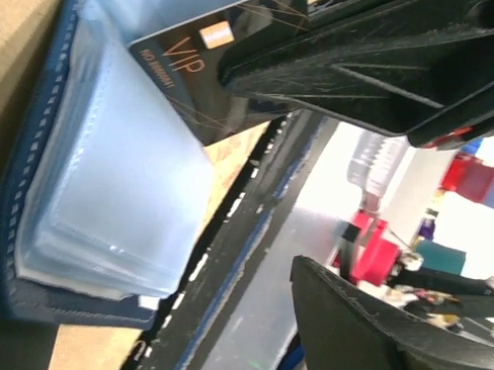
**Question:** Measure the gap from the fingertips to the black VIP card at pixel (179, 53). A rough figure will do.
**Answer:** Approx. 7 centimetres.

